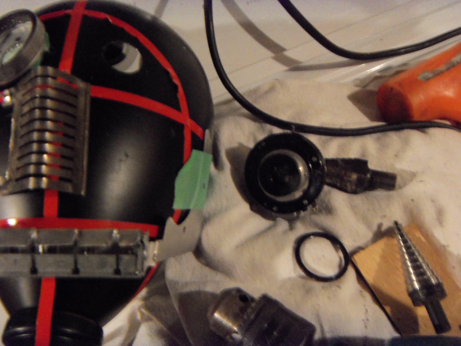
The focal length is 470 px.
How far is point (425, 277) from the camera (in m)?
0.28
